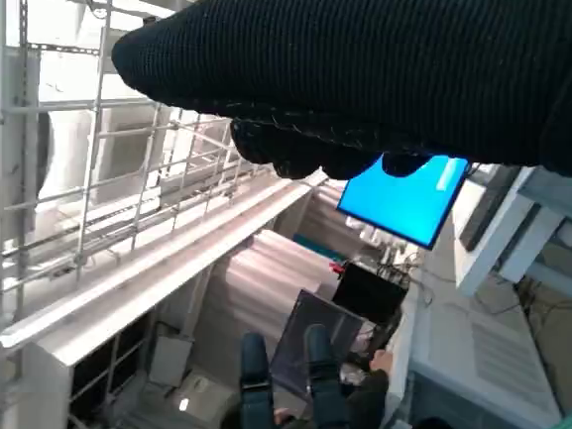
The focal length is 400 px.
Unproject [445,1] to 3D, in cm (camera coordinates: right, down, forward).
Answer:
(2.2, -2.9, 5.3)

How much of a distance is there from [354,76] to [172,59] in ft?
0.108

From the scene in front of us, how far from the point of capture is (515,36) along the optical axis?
50 mm

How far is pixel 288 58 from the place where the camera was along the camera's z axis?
0.203 feet

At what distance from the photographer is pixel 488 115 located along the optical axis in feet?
0.176

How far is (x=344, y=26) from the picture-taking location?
0.190ft

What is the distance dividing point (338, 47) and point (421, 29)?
1.2cm

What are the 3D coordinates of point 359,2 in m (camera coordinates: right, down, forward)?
(0.011, -0.031, 0.058)

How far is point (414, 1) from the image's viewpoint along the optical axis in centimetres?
5.5

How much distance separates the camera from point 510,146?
0.055 meters

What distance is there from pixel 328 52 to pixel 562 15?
1.16 inches

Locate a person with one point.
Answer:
[377,416]

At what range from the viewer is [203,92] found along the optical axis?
0.072m

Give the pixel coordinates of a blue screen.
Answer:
(401,198)

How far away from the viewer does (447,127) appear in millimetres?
57
